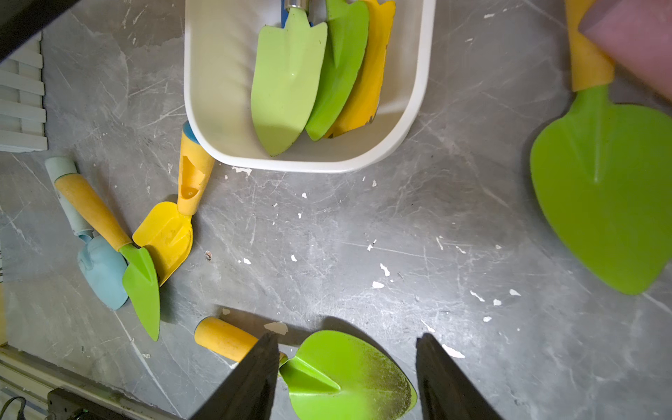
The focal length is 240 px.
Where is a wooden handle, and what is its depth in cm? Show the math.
Position in the image: (197, 162)
Endpoints: (179, 173), (210, 175)
Apparent size = √((210 - 179)² + (175 - 173)²) = 31 px
Actual size ≈ 2.5 cm
Distance from the camera = focal length × actual size / apparent size = 240 × 2.5 / 31 = 19.4 cm
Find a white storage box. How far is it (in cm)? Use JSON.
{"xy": [222, 25], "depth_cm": 18.2}
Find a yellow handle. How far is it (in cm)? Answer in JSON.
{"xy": [71, 184], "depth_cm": 27.7}
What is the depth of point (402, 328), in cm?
19.1
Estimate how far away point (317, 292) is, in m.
0.214
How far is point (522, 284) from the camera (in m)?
0.163
